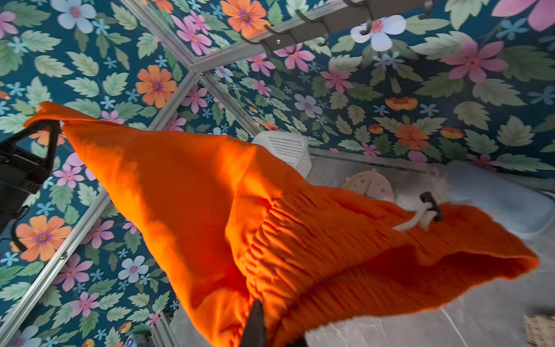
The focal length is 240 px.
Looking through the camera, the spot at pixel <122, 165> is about 234 mm away.
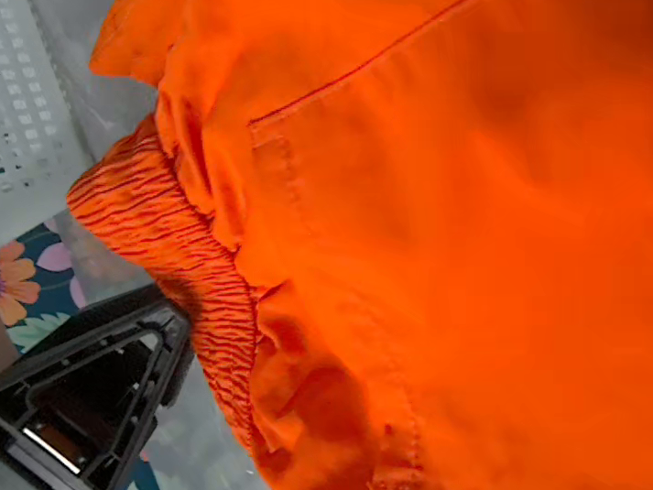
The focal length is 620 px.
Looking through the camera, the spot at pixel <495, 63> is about 124 mm away.
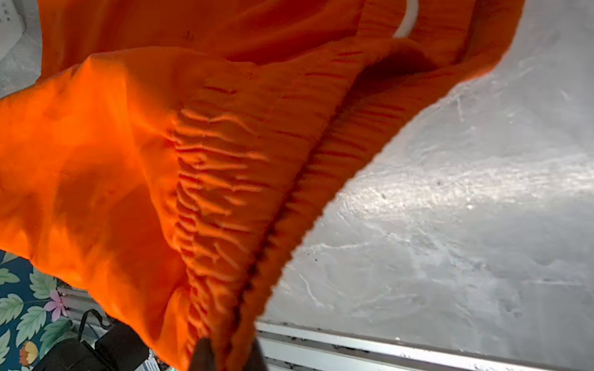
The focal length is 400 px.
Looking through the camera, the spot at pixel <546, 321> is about 280 mm away.
